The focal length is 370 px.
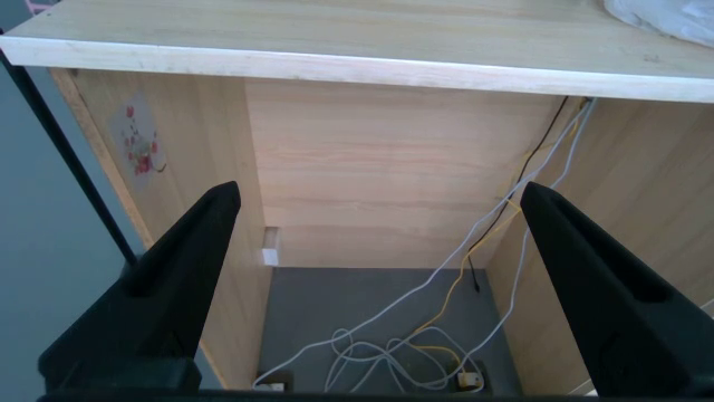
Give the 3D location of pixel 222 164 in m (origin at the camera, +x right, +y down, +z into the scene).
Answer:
(-0.221, -0.083, 0.611)

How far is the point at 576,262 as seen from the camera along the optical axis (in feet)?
0.333

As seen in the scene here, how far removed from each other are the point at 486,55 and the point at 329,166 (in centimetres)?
66.0

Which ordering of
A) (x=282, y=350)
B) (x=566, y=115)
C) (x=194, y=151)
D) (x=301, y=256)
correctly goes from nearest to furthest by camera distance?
1. (x=194, y=151)
2. (x=566, y=115)
3. (x=282, y=350)
4. (x=301, y=256)

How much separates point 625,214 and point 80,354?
83.1 centimetres

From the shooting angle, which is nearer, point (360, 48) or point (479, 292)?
point (360, 48)

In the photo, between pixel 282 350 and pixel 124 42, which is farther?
pixel 282 350

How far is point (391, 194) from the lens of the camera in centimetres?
97.5

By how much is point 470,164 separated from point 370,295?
0.499 metres

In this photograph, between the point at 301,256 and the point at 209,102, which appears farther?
the point at 301,256

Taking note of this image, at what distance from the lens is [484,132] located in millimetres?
844

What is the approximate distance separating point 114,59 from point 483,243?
1.078m

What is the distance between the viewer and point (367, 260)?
1180mm

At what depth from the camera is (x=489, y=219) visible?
1054mm

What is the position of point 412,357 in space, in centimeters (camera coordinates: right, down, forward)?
(16.2, 40.6, 104.7)

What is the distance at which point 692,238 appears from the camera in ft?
1.866

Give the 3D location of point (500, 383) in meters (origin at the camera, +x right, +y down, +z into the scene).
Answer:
(0.406, 0.472, 1.031)

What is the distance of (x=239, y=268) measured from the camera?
0.757 metres

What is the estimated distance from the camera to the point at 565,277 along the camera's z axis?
0.352ft

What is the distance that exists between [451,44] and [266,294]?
93.1 centimetres

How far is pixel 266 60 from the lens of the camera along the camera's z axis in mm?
226

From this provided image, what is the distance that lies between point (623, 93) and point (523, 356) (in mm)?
946

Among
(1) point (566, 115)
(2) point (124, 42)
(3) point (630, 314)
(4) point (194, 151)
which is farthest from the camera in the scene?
(1) point (566, 115)
